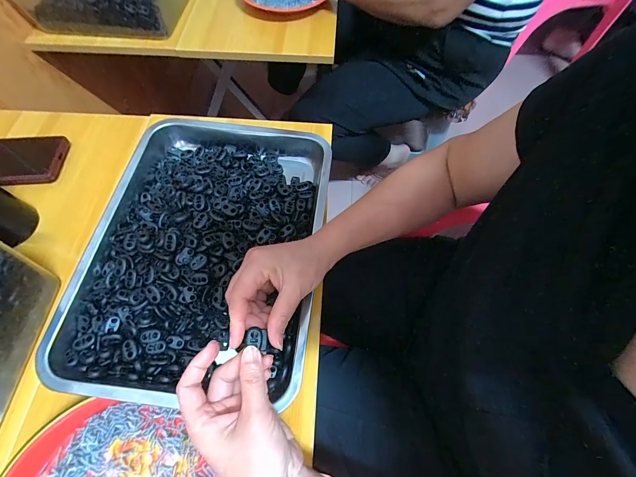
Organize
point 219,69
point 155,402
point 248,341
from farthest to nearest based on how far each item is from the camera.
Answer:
point 219,69
point 155,402
point 248,341

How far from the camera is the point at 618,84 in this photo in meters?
0.232

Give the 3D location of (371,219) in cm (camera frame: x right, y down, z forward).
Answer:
(5.9, -2.1, 32.1)

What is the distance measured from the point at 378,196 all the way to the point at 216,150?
254mm

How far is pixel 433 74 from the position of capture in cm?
71.8

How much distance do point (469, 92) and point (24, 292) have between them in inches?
40.16

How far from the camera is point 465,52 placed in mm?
750

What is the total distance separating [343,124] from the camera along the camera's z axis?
0.725 meters

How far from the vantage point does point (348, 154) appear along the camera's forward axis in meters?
0.835

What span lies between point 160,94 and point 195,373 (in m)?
0.937

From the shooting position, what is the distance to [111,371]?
11.69 inches

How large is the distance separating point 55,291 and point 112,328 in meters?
0.119

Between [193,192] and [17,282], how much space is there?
20.2 cm

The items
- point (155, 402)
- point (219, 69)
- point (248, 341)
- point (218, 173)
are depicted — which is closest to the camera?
point (248, 341)

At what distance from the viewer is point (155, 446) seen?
0.289 m

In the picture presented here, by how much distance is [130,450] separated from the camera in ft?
0.946

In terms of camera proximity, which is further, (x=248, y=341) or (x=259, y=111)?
(x=259, y=111)

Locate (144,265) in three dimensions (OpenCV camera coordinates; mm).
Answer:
(-195, 31, 328)

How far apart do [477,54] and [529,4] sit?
22.6 cm

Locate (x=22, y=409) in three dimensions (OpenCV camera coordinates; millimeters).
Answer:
(-320, 185, 318)

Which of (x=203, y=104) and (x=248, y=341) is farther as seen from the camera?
(x=203, y=104)

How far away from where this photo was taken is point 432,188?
0.342 metres

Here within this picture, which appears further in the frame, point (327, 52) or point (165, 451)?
point (327, 52)
